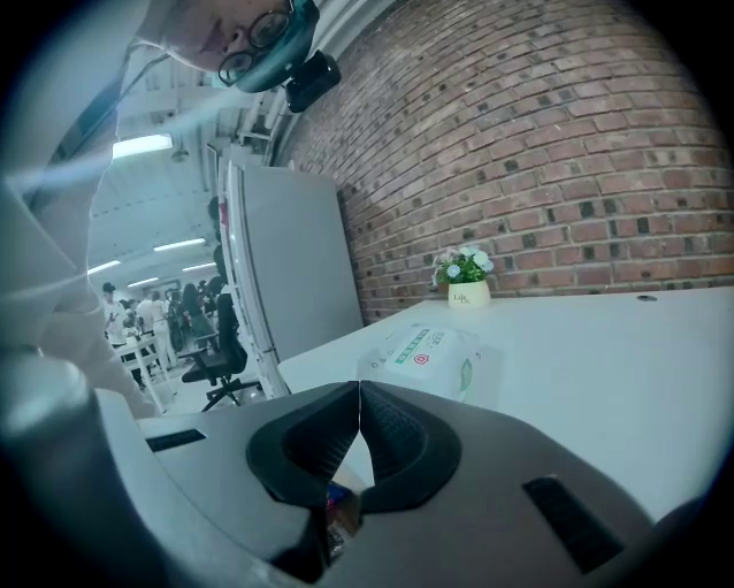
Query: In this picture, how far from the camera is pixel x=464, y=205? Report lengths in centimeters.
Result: roughly 51.1 centimeters
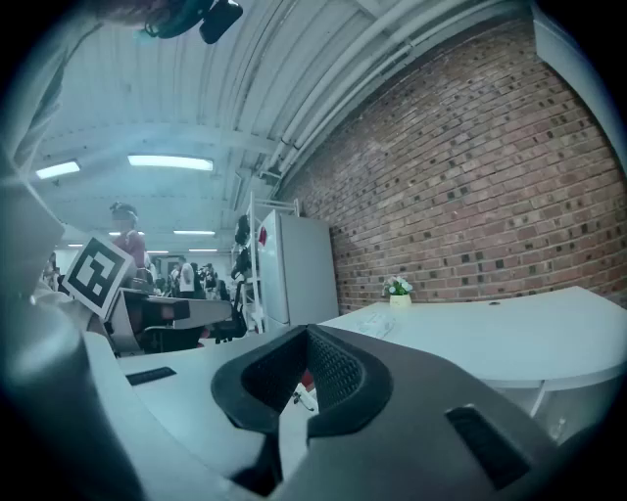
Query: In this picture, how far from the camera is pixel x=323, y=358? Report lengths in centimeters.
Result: roughly 8.2 centimeters
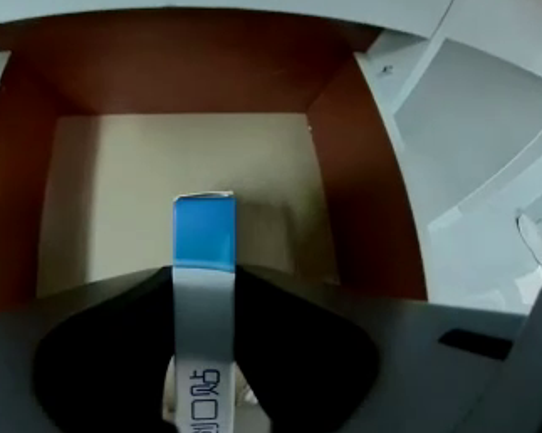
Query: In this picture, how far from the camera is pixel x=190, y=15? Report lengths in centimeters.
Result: roughly 11.7 centimeters
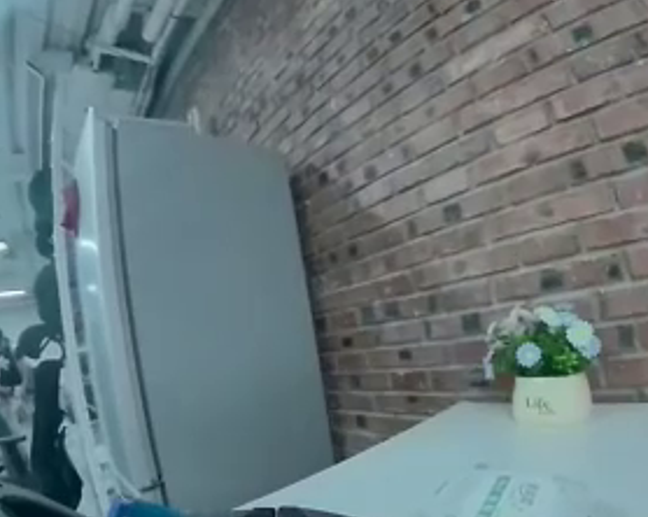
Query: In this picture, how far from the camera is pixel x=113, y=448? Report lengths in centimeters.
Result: roughly 70.5 centimeters
